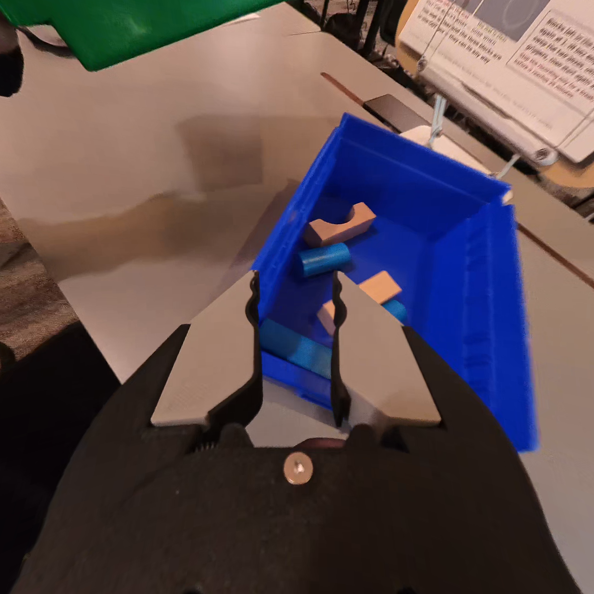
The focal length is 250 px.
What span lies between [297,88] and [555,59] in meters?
0.391

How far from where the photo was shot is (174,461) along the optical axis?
5.1 centimetres

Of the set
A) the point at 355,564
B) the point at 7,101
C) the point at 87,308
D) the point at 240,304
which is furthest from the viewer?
the point at 7,101

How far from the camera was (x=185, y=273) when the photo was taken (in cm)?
27.3

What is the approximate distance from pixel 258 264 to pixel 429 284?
254 millimetres

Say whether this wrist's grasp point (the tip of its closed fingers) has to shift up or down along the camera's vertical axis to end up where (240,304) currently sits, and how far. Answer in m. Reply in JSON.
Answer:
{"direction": "down", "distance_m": 0.018}

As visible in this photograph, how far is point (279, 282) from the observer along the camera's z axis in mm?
258

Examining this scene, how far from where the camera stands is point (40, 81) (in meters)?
0.359

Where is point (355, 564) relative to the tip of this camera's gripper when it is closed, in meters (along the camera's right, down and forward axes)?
(0.009, 0.056, -0.114)

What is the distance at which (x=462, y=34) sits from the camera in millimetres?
305

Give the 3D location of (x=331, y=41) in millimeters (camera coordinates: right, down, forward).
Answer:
(85, -636, 621)

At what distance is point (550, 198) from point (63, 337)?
0.905 metres

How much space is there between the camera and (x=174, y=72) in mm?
433

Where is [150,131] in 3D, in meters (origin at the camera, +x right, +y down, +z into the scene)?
(-0.210, -0.237, 0.357)

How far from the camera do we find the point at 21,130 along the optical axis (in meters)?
0.314

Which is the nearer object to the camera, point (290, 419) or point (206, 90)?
point (290, 419)

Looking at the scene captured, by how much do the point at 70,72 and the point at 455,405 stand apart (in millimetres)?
621

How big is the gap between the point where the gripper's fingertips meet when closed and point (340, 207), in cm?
24.8

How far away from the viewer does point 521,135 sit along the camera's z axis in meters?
0.292

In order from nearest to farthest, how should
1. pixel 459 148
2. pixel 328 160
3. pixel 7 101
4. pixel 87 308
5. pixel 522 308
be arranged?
1. pixel 522 308
2. pixel 87 308
3. pixel 328 160
4. pixel 7 101
5. pixel 459 148

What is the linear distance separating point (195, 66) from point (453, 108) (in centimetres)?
244.6

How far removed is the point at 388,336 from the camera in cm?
8.8

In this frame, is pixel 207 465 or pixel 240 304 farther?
pixel 240 304

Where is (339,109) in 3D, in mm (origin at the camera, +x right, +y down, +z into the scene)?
(83, -367, 487)

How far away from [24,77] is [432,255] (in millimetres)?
634

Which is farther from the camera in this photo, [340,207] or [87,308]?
[340,207]

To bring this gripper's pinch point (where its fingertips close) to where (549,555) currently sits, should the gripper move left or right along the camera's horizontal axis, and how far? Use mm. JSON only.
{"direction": "right", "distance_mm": 43}
